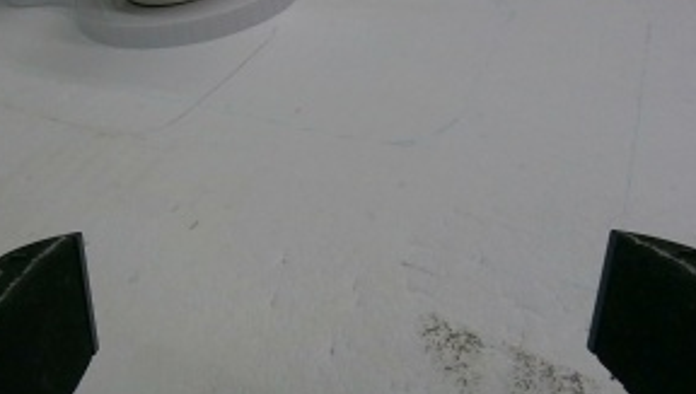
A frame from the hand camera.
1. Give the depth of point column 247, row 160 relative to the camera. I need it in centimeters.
23.6 cm
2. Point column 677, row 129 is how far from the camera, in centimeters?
23.8 cm
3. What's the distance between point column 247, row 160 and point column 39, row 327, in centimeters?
16.9 cm
